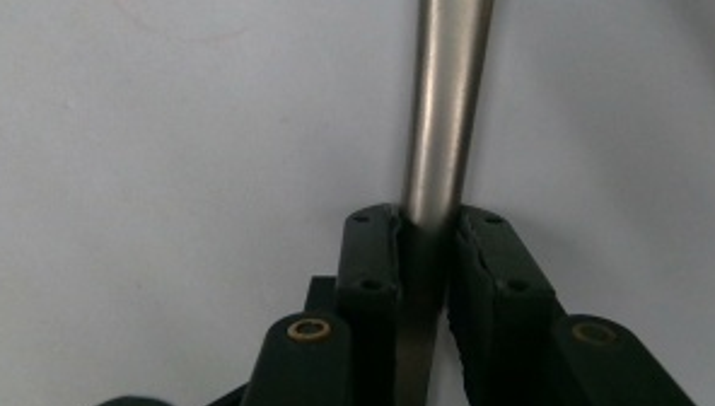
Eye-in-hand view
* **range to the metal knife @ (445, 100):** 3.4 inches
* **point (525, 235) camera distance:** 4.1 inches
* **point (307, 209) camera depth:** 4.1 inches
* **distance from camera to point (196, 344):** 4.4 inches
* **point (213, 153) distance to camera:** 4.1 inches
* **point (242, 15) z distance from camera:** 3.8 inches
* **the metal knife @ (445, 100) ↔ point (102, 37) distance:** 2.6 inches
